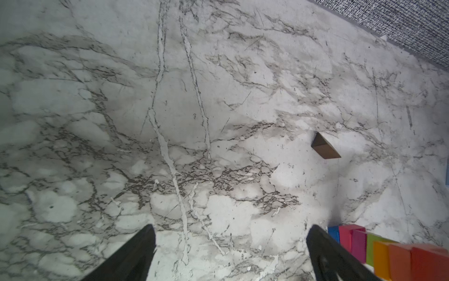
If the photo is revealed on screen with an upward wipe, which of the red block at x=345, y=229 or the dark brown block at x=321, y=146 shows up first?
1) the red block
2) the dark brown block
1
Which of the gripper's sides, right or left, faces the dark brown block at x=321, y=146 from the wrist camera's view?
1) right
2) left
1
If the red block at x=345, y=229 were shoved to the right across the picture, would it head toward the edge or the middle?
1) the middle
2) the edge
2
